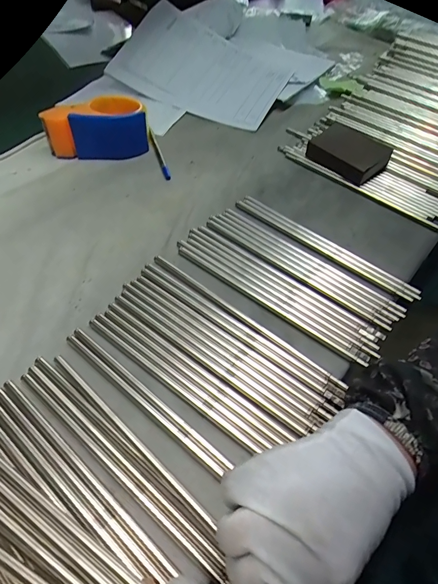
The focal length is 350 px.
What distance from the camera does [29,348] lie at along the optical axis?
32.2cm

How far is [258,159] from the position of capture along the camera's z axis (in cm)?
53.2

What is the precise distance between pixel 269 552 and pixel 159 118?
2.077 ft

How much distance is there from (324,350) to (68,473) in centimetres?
23.8

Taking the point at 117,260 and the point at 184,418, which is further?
the point at 117,260

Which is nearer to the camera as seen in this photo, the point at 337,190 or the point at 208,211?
the point at 208,211

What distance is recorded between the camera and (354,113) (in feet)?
1.89

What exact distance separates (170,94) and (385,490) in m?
0.65

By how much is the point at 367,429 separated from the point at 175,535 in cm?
14.7

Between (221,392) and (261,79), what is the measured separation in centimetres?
60.8

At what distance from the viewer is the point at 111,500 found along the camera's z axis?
0.25 metres

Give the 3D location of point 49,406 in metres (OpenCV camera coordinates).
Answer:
(-0.138, 0.094, 0.287)

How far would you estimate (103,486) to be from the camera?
0.831ft

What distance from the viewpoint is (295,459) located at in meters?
0.21

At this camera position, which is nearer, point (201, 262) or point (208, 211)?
point (201, 262)

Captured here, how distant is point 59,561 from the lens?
221mm

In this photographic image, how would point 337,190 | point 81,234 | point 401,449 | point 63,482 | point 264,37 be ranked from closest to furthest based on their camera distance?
point 401,449, point 63,482, point 81,234, point 337,190, point 264,37

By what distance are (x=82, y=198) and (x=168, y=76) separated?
0.33 metres

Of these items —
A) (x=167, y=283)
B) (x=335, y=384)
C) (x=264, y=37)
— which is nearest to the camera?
(x=335, y=384)

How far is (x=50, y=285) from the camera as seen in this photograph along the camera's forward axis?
0.37m

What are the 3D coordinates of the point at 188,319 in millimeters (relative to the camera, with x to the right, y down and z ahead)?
(-30, 27, 343)

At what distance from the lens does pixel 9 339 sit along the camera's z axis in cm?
32.9

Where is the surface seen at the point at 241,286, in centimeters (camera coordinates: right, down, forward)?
(2.4, -0.6, 37.3)
